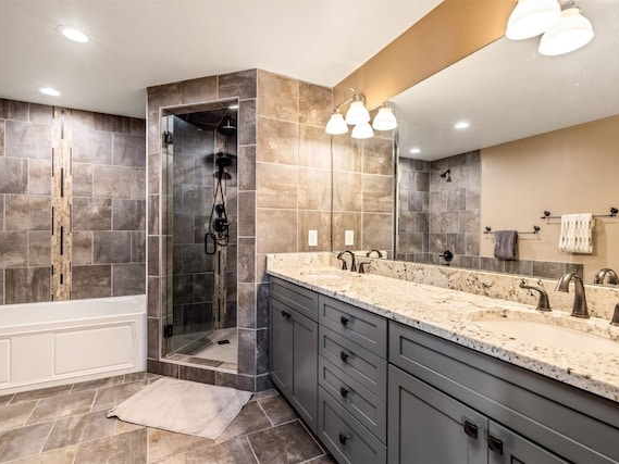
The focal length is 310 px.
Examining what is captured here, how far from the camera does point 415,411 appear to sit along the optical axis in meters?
1.07

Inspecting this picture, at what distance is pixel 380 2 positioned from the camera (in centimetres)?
168

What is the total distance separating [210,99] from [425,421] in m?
2.54

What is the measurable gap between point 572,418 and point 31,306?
397 cm

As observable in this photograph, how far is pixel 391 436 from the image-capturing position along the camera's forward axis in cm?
117

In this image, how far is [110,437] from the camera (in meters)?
1.84

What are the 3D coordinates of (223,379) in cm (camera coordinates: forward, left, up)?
(243, 68, -116)

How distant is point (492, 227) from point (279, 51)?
69.1 inches

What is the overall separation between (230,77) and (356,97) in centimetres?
101

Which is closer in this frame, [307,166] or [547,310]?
[547,310]

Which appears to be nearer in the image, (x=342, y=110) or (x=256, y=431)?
(x=256, y=431)

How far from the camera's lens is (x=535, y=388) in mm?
743

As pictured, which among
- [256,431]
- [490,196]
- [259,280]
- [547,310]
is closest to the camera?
[547,310]

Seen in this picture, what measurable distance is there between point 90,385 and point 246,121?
2438 mm

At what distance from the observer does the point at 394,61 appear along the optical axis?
2040 mm

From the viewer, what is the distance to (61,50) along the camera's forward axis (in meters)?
2.11

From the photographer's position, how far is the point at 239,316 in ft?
7.90

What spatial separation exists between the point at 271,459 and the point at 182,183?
2539mm

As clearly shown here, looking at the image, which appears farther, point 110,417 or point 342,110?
point 342,110

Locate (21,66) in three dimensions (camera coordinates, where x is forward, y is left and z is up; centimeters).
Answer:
(233, 217, 125)

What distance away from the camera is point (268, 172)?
239 centimetres

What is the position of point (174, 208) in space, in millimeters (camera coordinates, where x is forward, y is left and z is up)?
(2976, 1298, 231)

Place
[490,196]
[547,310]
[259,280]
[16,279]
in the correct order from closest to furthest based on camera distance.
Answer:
[547,310]
[490,196]
[259,280]
[16,279]
